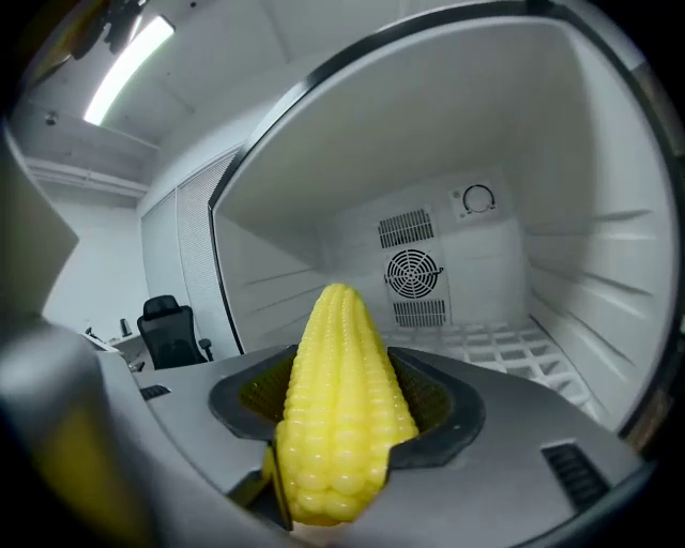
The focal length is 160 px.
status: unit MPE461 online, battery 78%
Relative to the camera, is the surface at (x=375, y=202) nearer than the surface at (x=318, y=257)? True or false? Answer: true
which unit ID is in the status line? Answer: unit MPE461
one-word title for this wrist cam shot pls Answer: Corn
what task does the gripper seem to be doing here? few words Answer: moving corn into or out of a fridge
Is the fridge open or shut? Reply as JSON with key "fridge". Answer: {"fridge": "open"}
